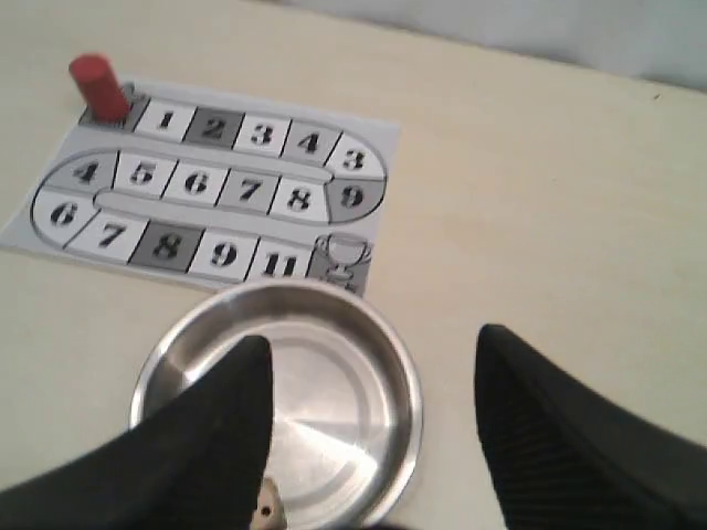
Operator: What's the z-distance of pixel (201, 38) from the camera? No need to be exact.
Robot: 0.59m.
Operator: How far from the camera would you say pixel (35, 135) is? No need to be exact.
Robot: 0.50m.
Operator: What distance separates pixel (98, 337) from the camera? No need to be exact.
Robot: 0.40m.
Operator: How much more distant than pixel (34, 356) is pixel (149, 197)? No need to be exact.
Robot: 0.08m.
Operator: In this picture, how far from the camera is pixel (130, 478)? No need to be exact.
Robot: 0.06m.
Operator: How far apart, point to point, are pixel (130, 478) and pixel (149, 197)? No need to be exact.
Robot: 0.44m.
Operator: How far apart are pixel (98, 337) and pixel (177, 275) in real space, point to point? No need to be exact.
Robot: 0.07m.
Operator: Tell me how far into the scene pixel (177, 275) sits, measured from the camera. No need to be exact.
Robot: 0.43m.
